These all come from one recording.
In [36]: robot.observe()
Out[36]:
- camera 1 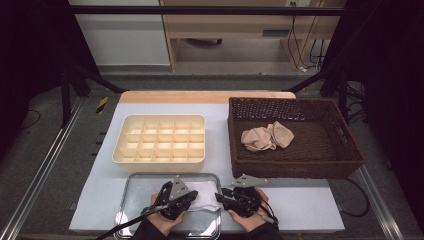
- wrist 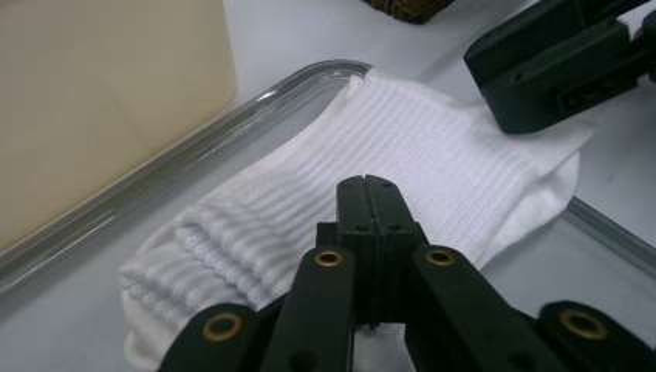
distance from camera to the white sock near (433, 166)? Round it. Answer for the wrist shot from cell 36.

12 cm.

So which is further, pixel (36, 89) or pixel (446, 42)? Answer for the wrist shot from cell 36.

Pixel (446, 42).

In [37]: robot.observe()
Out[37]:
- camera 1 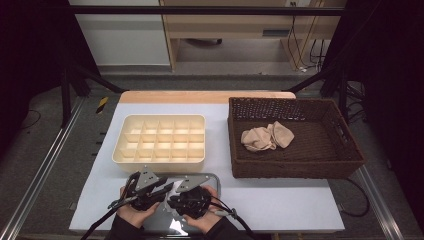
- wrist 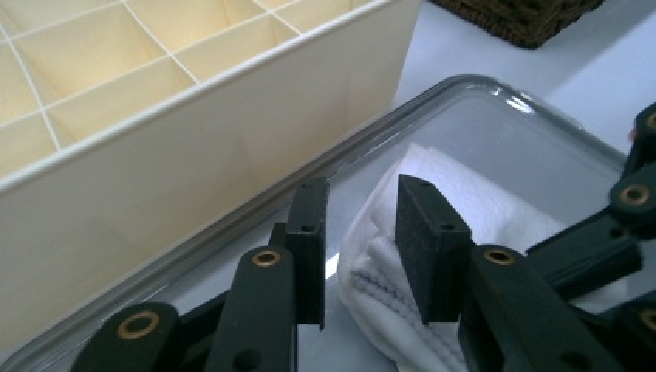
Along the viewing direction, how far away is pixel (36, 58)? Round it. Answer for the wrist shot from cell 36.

9 cm.

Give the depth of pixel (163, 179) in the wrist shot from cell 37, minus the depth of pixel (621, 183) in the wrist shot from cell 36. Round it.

-2 cm.

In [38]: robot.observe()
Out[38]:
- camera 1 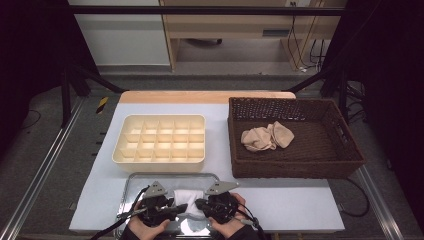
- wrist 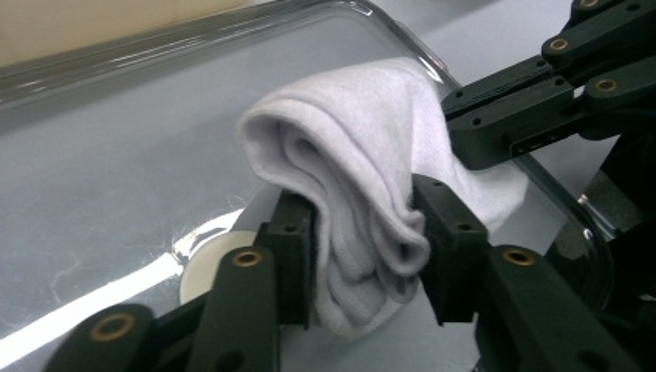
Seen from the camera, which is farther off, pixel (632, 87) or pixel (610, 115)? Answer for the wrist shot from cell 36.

Pixel (610, 115).

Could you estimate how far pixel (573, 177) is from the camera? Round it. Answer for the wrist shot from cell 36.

12 cm.

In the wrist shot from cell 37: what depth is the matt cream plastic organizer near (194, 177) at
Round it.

13 cm.

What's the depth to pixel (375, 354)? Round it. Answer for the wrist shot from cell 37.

13 cm.

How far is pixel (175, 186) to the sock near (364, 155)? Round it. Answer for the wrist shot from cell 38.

7 cm.

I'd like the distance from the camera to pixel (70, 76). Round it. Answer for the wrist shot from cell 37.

19 cm.

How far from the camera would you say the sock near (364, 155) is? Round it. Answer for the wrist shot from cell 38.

8 cm.

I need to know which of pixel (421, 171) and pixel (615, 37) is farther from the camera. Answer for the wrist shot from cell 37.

Pixel (615, 37).

